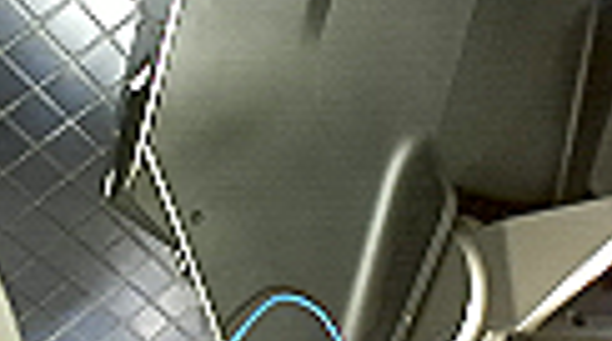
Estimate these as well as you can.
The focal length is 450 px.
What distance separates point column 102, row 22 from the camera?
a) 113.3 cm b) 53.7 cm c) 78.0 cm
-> b
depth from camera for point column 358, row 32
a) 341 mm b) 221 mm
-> a
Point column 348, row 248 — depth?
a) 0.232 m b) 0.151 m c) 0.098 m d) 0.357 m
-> d
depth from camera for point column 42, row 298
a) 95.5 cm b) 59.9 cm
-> b
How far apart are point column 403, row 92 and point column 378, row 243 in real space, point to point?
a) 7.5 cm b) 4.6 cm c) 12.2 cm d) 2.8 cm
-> c
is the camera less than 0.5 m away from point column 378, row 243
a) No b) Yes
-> b
